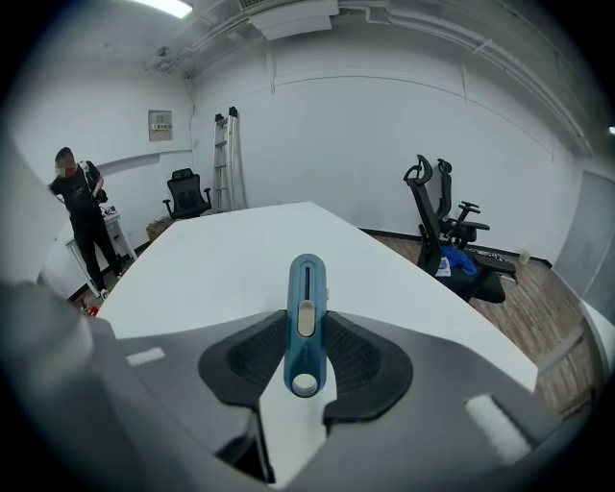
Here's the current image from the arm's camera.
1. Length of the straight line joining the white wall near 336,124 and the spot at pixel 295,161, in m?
3.42 metres
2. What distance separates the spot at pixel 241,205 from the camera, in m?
11.72 metres
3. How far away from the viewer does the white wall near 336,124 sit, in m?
7.05 metres
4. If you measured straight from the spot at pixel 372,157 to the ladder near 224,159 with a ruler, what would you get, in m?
10.28 metres
